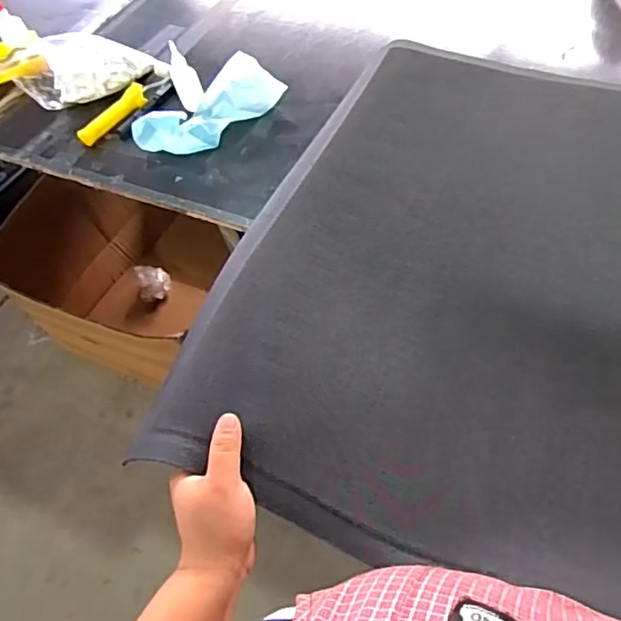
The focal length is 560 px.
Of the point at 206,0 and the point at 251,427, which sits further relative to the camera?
the point at 206,0

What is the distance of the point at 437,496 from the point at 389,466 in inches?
2.04

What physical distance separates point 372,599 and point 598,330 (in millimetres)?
445

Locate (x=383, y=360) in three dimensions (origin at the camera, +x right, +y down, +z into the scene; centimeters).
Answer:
(7.9, 5.2, 59.5)

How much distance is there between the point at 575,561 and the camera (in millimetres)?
503

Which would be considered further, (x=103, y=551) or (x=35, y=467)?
(x=35, y=467)

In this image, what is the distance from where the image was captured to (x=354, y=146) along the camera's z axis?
2.562 feet

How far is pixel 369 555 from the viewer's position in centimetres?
49.3

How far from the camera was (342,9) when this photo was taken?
3.870 ft

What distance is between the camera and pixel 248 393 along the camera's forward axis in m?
0.53

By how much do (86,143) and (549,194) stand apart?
0.73 m

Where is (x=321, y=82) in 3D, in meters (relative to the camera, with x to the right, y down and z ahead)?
(0.020, -0.398, 0.952)

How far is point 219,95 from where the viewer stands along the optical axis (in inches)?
36.72

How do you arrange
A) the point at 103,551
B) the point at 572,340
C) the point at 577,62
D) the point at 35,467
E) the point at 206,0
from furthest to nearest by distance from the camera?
the point at 35,467 > the point at 103,551 > the point at 206,0 > the point at 577,62 > the point at 572,340

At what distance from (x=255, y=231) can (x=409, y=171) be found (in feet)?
0.80

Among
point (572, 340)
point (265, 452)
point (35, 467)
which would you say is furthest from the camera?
point (35, 467)

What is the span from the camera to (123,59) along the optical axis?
1003 mm

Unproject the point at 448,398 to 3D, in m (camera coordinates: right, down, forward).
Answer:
(0.146, 0.091, 0.586)

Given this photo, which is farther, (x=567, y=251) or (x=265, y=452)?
(x=567, y=251)

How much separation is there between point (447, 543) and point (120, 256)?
1617 mm

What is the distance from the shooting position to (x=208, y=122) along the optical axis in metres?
0.90

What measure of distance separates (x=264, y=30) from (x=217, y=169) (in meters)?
0.37

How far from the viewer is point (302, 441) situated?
0.52 metres
